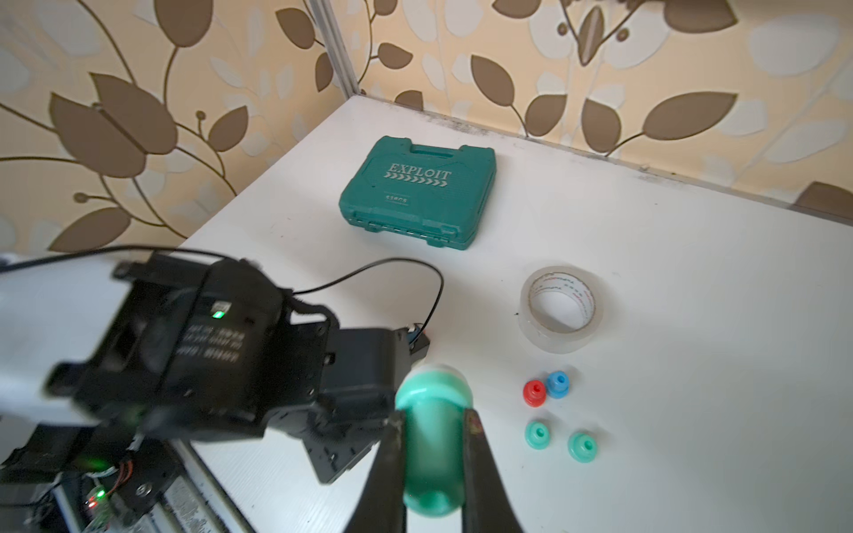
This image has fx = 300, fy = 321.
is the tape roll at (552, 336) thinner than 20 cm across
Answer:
yes
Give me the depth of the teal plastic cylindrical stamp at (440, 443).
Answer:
Looks like 8.1 cm.
